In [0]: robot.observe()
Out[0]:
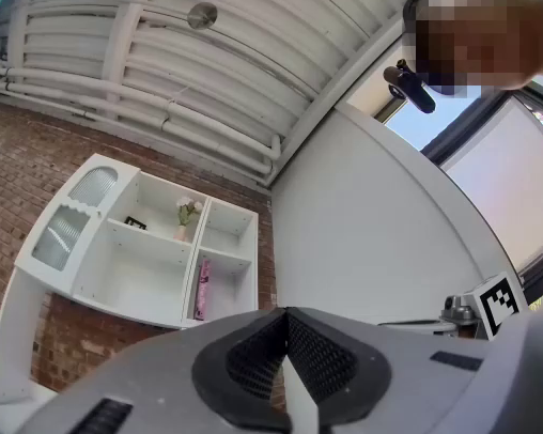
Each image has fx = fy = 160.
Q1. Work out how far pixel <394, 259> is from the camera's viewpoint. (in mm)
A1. Roughly 517 mm.

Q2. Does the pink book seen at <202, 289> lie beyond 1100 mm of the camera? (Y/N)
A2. N.

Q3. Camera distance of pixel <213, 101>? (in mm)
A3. Roughly 1302 mm.

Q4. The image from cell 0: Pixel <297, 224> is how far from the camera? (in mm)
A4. Roughly 1188 mm.

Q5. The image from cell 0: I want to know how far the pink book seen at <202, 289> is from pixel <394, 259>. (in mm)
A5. Roughly 770 mm.

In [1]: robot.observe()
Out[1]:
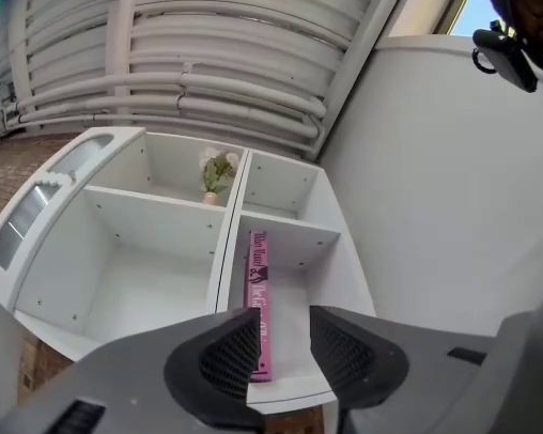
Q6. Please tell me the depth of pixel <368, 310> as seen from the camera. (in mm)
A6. Roughly 262 mm.

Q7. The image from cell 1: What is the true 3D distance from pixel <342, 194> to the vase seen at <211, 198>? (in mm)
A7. Roughly 852 mm.

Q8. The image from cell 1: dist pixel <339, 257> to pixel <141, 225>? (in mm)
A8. Roughly 540 mm.

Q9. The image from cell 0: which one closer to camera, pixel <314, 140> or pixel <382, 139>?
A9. Pixel <382, 139>.

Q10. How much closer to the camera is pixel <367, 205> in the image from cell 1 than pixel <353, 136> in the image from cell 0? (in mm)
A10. 179 mm.

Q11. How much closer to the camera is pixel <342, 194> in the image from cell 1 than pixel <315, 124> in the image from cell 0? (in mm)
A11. 324 mm.

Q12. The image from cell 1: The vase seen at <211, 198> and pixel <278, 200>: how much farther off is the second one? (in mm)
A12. Roughly 230 mm.

